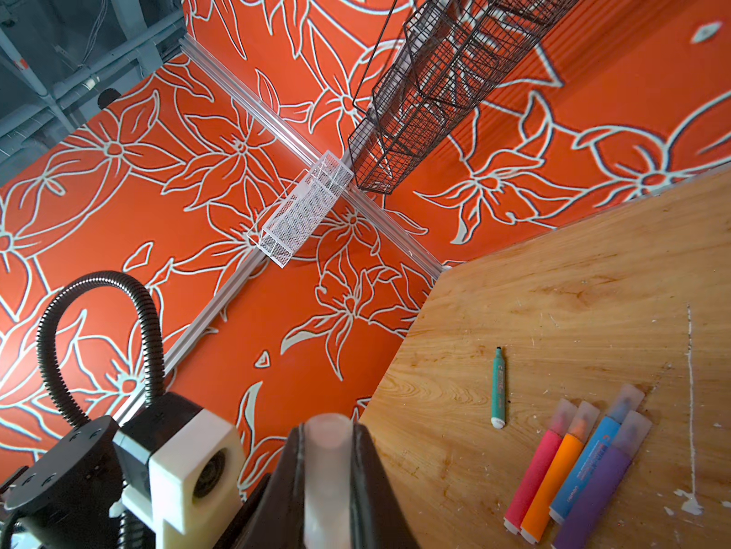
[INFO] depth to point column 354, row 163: 0.757 m
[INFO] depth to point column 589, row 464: 0.303 m
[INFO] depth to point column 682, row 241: 0.390 m
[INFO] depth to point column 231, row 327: 0.702 m
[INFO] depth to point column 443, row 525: 0.387 m
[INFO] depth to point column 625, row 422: 0.304 m
